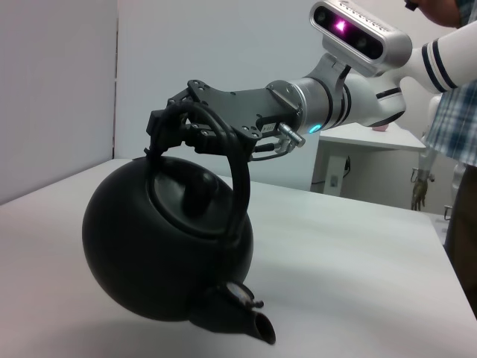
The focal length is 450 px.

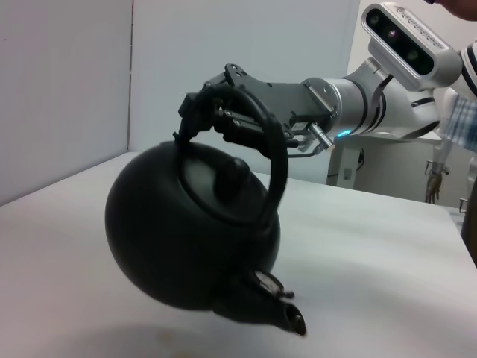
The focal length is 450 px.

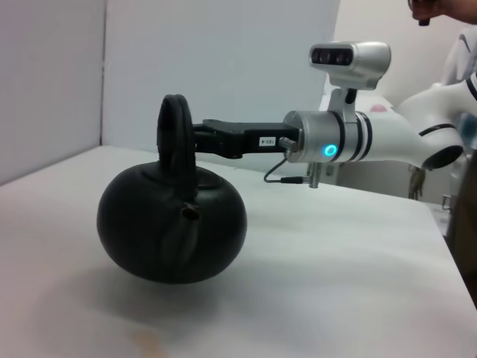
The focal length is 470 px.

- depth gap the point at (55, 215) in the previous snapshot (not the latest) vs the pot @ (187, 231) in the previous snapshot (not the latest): 32 cm
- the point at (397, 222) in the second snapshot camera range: 68 cm
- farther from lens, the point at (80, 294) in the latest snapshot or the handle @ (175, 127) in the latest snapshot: the point at (80, 294) in the latest snapshot
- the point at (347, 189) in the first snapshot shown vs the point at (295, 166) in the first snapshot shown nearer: the point at (295, 166) in the first snapshot shown
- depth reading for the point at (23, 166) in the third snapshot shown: 67 cm
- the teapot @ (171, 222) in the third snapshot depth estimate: 35 cm
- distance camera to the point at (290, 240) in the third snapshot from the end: 61 cm
